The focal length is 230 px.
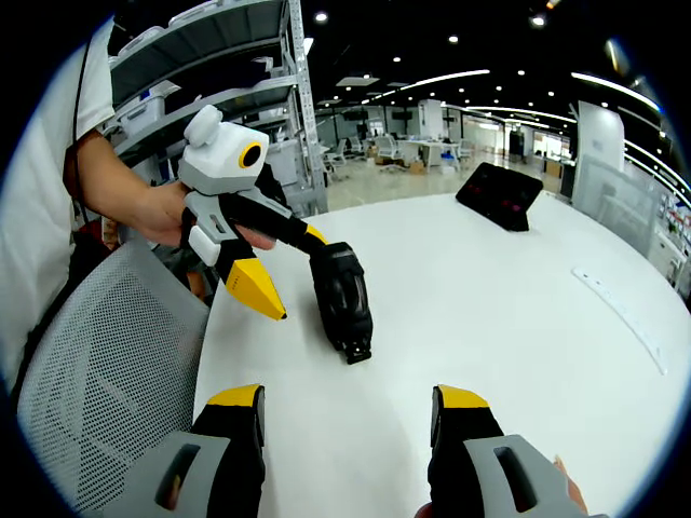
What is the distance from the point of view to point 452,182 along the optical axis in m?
3.102

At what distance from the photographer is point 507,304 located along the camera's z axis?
228 millimetres

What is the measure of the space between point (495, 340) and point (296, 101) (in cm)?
152.2

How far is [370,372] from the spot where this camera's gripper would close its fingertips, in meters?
0.072

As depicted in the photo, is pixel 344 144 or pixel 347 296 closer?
pixel 347 296

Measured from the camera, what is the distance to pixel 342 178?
12.502ft

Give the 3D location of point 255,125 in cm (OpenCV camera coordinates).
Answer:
(-84.2, -135.3, 164.1)

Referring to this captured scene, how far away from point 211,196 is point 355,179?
3838mm

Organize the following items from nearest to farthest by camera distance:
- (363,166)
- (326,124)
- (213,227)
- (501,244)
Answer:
(213,227)
(501,244)
(363,166)
(326,124)

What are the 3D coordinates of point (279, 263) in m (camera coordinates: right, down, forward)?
(-0.113, -0.017, 0.366)

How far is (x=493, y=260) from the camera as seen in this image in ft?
0.993

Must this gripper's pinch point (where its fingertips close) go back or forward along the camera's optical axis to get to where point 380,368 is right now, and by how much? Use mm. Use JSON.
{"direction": "forward", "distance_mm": 67}

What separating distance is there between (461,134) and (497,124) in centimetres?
121.9

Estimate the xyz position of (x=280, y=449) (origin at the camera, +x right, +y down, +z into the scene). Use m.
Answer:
(-0.053, 0.138, 0.135)

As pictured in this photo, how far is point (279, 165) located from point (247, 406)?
1.205 metres

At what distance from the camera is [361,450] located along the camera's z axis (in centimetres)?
13.3

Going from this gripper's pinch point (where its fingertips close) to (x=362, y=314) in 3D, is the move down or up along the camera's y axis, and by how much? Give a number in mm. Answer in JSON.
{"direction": "up", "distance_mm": 25}

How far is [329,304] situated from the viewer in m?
0.206

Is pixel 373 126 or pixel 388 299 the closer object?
pixel 388 299

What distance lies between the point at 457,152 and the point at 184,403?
5116 millimetres

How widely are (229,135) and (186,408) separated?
0.286 m

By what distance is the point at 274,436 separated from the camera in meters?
0.144

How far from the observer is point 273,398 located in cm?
17.5

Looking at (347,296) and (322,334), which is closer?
(347,296)

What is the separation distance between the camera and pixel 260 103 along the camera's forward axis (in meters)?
0.912

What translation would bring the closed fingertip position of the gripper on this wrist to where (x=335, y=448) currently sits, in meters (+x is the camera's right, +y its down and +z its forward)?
(-0.013, 0.070, 0.010)

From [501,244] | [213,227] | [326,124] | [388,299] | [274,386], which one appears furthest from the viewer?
[326,124]
